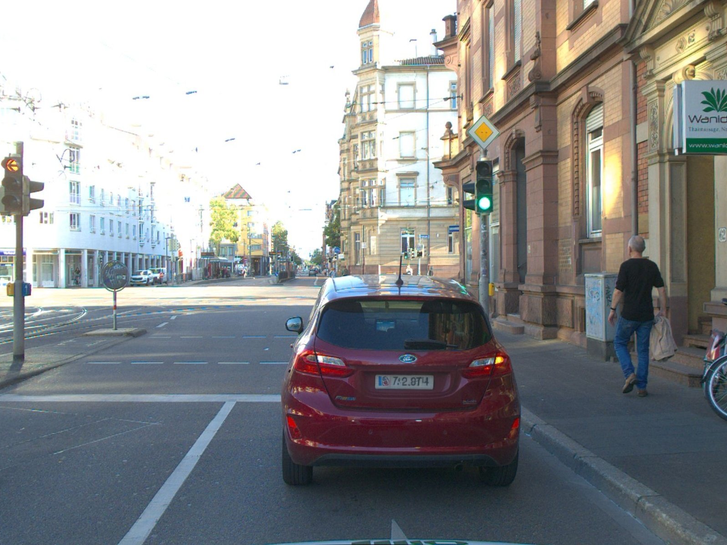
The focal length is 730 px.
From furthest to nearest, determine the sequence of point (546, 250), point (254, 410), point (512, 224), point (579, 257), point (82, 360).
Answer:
point (512, 224) → point (546, 250) → point (579, 257) → point (82, 360) → point (254, 410)

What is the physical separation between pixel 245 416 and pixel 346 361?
10.8ft

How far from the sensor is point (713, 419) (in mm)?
6965

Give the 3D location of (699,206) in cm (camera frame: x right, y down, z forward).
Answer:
(458, -86, 995)

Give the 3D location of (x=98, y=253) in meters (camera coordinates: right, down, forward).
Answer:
(-25.93, -1.75, 72.00)

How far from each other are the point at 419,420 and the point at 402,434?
0.15 meters

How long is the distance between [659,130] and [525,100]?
17.0 feet

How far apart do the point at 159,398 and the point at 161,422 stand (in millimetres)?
1337

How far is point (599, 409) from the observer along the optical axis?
7687 millimetres

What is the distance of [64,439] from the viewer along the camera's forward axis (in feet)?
21.8

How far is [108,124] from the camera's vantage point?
2903 inches

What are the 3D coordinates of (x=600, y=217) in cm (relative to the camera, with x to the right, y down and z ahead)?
(432, -95, 1329)

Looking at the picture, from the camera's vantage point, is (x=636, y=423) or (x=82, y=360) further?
(x=82, y=360)

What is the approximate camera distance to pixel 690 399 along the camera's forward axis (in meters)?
7.84

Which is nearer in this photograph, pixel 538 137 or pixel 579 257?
pixel 579 257

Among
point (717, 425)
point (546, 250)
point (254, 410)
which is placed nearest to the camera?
point (717, 425)

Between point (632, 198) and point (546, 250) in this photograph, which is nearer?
point (632, 198)

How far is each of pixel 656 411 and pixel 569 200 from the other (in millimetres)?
6938

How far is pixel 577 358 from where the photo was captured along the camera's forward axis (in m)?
11.8

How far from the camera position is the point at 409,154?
2464 inches

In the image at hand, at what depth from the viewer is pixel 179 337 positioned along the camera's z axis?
53.4ft

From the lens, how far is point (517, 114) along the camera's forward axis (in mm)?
16083

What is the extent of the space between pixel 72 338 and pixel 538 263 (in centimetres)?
985
